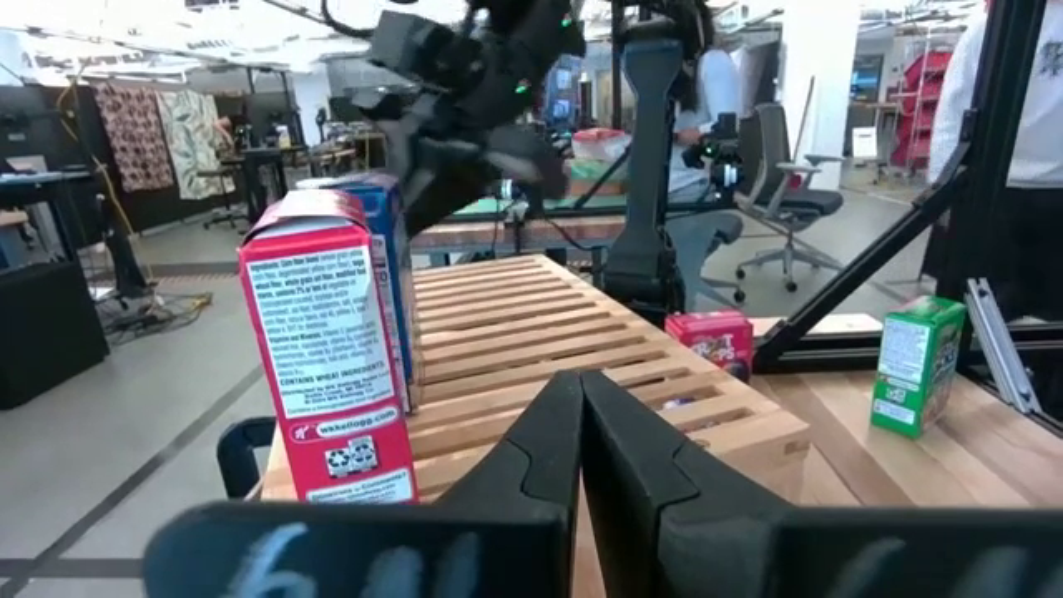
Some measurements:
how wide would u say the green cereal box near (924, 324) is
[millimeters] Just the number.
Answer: 74
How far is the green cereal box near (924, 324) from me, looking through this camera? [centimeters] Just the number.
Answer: 48
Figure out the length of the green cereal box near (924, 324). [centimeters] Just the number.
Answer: 14
